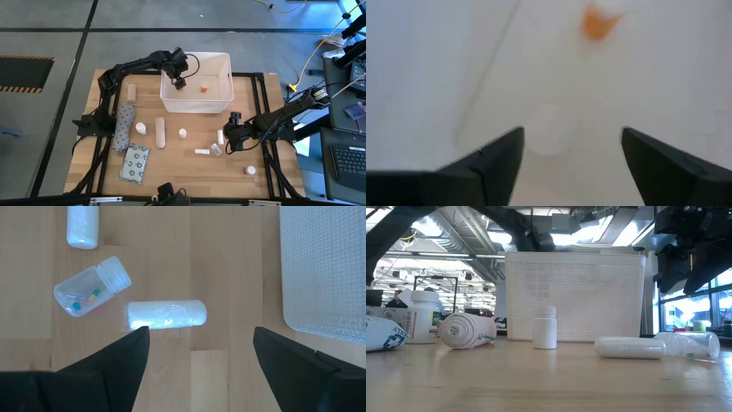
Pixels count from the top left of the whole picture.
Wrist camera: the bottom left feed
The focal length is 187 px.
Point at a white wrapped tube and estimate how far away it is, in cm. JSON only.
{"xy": [166, 315], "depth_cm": 18.3}
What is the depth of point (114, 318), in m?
0.191
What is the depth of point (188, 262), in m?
0.213
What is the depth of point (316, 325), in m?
0.183
